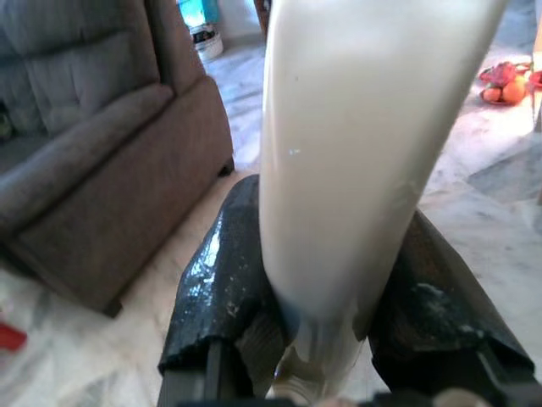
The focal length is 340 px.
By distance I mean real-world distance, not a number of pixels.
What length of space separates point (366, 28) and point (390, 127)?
0.020 meters

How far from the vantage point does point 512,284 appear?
0.852 metres

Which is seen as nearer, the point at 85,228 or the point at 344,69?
the point at 344,69

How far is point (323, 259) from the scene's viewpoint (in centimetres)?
8.5

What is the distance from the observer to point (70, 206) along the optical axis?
2.993 ft

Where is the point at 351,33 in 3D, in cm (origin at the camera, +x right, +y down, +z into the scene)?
(1.5, -3.1, 6.5)

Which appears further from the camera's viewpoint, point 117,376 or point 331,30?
point 117,376

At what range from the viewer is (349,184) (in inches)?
2.98

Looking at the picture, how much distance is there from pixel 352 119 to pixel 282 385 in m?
0.067

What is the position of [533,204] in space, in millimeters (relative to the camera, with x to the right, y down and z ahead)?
(762, 23, 988)

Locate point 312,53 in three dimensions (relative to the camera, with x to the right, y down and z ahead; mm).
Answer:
(8, -29, 70)

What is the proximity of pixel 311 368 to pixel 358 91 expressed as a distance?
6.5cm

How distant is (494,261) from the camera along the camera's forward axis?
2.960 ft

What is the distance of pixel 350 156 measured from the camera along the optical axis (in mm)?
74

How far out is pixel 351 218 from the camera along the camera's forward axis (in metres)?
0.079

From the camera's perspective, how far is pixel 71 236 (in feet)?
3.027

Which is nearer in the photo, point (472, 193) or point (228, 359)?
point (228, 359)

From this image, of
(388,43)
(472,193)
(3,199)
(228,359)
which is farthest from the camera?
(472,193)

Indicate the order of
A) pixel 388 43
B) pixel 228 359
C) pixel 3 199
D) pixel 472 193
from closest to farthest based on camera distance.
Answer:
pixel 388 43 < pixel 228 359 < pixel 3 199 < pixel 472 193

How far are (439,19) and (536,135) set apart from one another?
1.461m

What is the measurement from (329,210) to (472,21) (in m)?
0.045

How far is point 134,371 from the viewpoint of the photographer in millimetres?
986

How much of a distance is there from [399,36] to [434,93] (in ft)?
0.044
